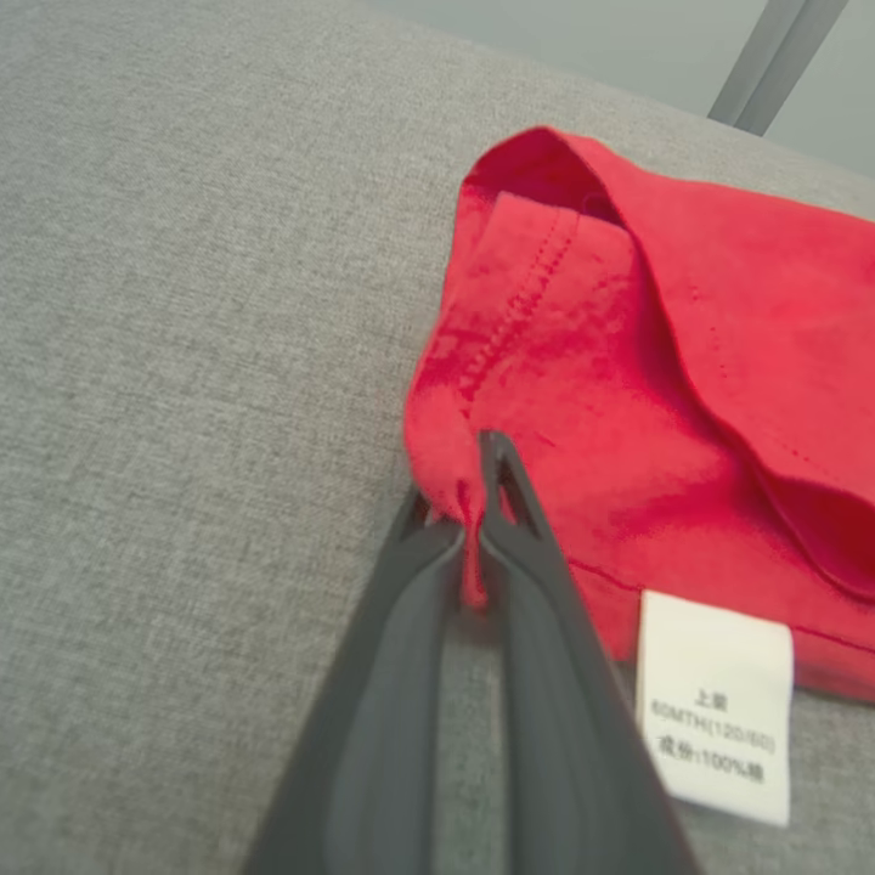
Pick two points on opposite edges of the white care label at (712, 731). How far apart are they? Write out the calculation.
Real span ~ 3.2 cm
Endpoints: (711, 808), (715, 606)
Span in pixels = sqrt((715 - 711)**2 + (808 - 606)**2) = 202 px
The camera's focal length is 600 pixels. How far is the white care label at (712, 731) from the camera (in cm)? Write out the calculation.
Distance = focal length * real span / span in pixels = 600 * 3.2 / 202 = 9.5 cm
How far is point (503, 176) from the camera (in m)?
0.17
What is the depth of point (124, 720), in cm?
8.8
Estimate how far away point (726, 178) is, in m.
0.25
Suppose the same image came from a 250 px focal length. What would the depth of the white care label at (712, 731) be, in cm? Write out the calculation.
Distance = focal length * real span / span in pixels = 250 * 3.2 / 202 = 4.0 cm
